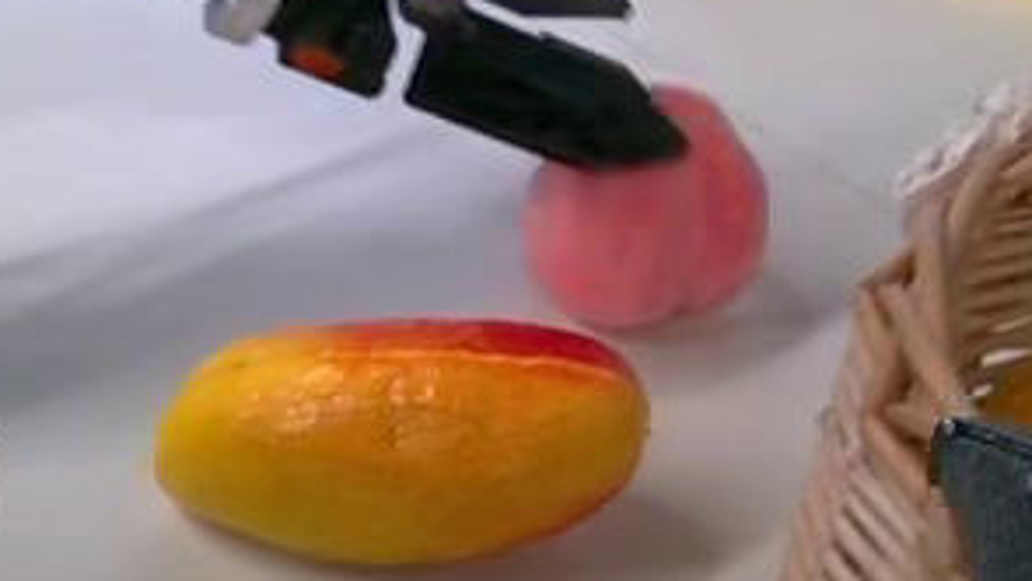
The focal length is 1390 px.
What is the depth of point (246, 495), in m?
0.291
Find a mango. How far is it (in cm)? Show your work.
Pixel: (376, 439)
Edges: (159, 442), (641, 442)
Size in pixels = 641 - 159 = 482 px
Physical size ~ 10.2 cm
Distance = focal length * physical size / size in pixels = 1390 * 10.2 / 482 = 29.4 cm
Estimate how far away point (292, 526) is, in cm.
29.2
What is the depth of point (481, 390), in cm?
27.9
